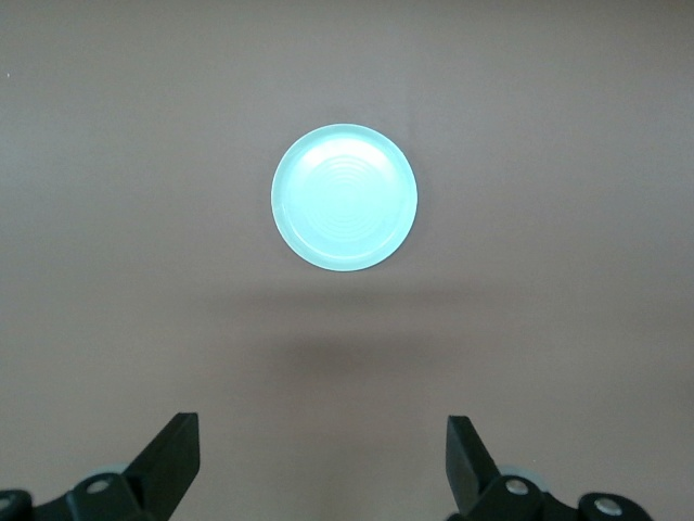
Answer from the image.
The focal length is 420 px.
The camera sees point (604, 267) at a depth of 22 inches.
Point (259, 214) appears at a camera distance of 22 inches.
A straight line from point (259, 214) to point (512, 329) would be 15 inches long.
